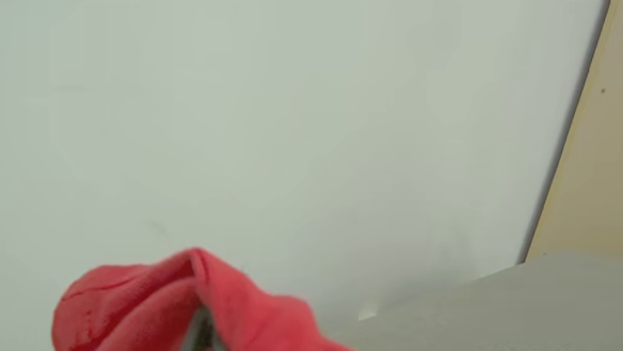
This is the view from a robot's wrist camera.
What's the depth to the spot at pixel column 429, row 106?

That's 112.6 centimetres.

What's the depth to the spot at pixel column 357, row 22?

That's 90.5 centimetres.

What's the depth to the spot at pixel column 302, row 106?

That's 84.9 centimetres.

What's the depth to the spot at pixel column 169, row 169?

That's 68.3 centimetres.

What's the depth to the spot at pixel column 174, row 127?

That's 67.6 centimetres.

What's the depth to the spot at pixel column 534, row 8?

That's 135.5 centimetres.

